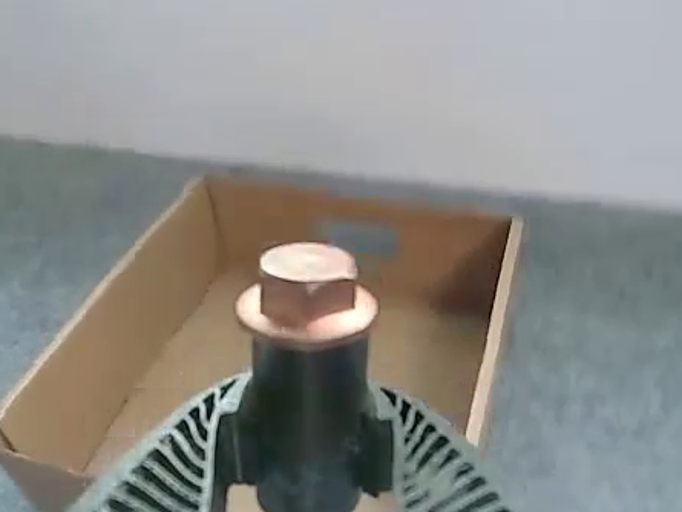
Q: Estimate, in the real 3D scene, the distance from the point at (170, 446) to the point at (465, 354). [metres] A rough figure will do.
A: I'd say 0.28 m.
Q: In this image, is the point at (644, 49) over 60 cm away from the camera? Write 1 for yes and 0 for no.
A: 0
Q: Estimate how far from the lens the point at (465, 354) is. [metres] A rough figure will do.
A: Around 0.37 m.
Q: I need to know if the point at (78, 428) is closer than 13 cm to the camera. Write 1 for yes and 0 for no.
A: 0
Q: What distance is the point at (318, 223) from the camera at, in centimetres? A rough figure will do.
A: Looks like 40 cm.
